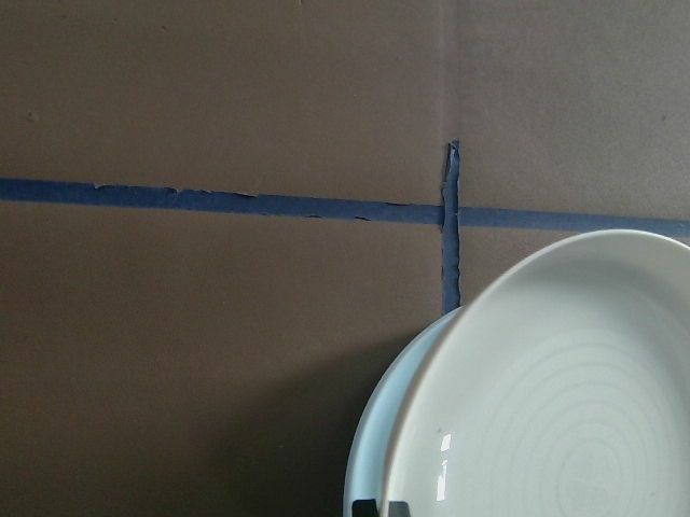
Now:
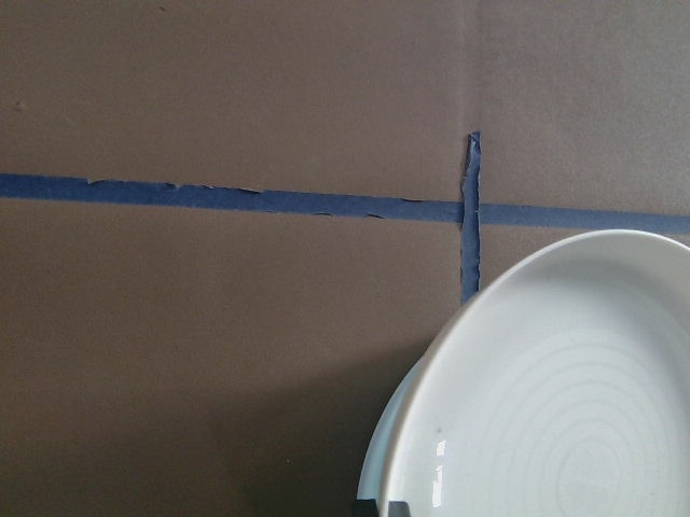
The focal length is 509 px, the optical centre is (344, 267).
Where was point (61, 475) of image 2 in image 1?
[69, 459]
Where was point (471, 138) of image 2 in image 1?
[451, 146]
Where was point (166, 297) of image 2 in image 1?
[167, 294]
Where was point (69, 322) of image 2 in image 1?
[77, 317]
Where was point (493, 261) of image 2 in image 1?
[472, 260]
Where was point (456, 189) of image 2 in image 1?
[437, 193]
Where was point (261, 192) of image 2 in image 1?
[255, 196]
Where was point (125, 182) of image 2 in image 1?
[129, 187]
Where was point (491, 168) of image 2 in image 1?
[469, 174]
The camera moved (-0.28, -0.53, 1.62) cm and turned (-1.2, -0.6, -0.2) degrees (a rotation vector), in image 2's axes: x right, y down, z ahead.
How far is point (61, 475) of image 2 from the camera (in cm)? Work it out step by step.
Same point in image 1: (69, 459)
Lens distortion: small
Without the rotation = (69, 459) rotated by (1.2, 0.6, 0.2) degrees = (77, 445)
Shift in y = 445 - 475 = -30 px
Pixels from centre = 445 - 267 = 178 px
Depth = (focal length · move down - pixels from centre · move ahead) / shift = (509 · (-0.53) - 178 · 1.62) / (-30) = (-269.77 - 288.36) / (-30) = -558.13 / (-30) = 18.6 cm
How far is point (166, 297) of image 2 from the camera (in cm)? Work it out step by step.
Same point in image 1: (167, 294)
Lens distortion: small
Without the rotation = (167, 294) rotated by (1.2, 0.6, 0.2) degrees = (173, 283)
Shift in y = 283 - 297 = -14 px
Pixels from centre = 283 - 267 = 16 px
Depth = (focal length · move down - pixels from centre · move ahead) / shift = (509 · (-0.53) - 16 · 1.62) / (-14) = (-269.77 - 25.92) / (-14) = -295.69 / (-14) = 21.1 cm
